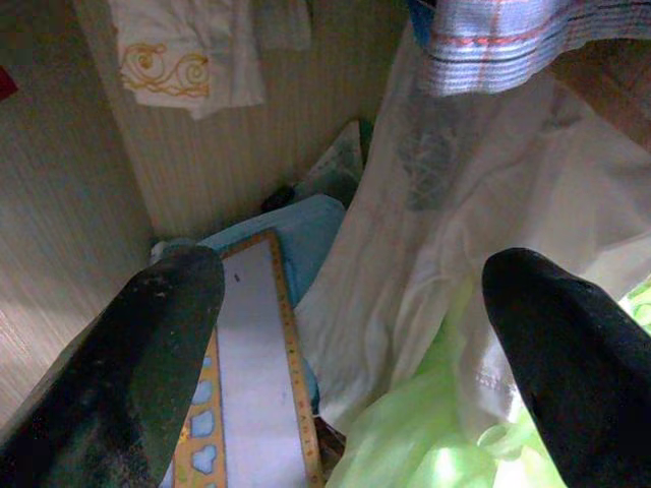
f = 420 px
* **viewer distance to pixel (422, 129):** 31.5cm
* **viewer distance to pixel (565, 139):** 16.8cm
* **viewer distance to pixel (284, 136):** 50.5cm
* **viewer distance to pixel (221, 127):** 48.7cm
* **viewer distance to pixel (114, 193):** 48.8cm
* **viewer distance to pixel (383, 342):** 37.1cm
